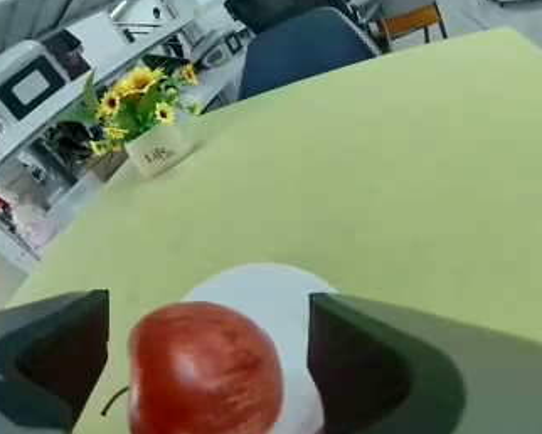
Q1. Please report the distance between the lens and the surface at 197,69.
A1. 64.7 in

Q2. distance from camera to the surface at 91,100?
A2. 12.0 in

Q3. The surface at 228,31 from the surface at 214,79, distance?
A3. 20.1 in

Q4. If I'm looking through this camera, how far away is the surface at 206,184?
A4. 12.8 in

